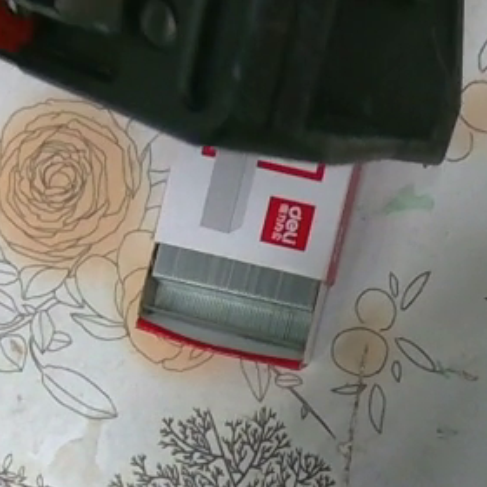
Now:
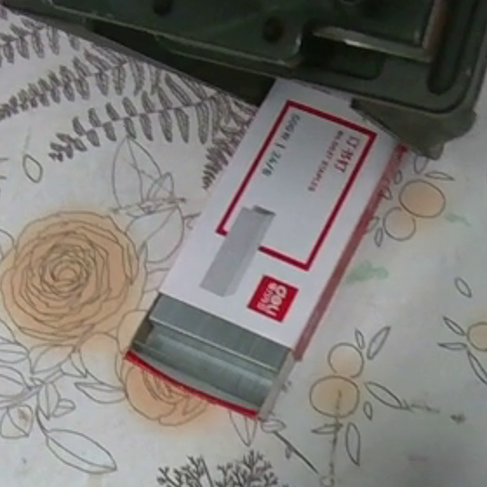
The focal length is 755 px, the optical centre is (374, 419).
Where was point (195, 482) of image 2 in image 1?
[201, 438]
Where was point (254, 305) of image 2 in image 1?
[268, 236]
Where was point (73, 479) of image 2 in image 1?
[72, 423]
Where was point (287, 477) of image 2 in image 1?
[301, 440]
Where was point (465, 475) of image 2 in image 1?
out of view
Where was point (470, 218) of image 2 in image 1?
out of view
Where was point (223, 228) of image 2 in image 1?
moved
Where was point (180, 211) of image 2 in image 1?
hidden
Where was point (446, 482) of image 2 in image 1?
[476, 461]
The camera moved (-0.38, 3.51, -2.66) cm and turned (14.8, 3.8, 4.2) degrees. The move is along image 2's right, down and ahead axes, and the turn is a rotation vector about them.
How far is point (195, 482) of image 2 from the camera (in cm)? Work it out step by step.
Match in image 1: (201, 438)
Lens distortion: small
Without the rotation = (201, 438) rotated by (-14.8, -3.8, -4.2) degrees = (148, 657)
Shift in y = 657 - 482 = 175 px
Pixels from centre = 657 - 419 = 238 px
Depth = (focal length · move down - pixels from centre · move ahead) / shift = (755 · 3.51 - 238 · (-2.66)) / 175 = (2650.05 - (-633.08)) / 175 = 3283.13 / 175 = 18.8 cm
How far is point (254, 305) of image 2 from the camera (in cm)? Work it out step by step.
Match in image 1: (268, 236)
Lens distortion: small
Without the rotation = (268, 236) rotated by (-14.8, -3.8, -4.2) degrees = (214, 443)
Shift in y = 443 - 305 = 138 px
Pixels from centre = 443 - 419 = 24 px
Depth = (focal length · move down - pixels from centre · move ahead) / shift = (755 · 3.51 - 24 · (-2.66)) / 138 = (2650.05 - (-63.84)) / 138 = 2713.89 / 138 = 19.7 cm
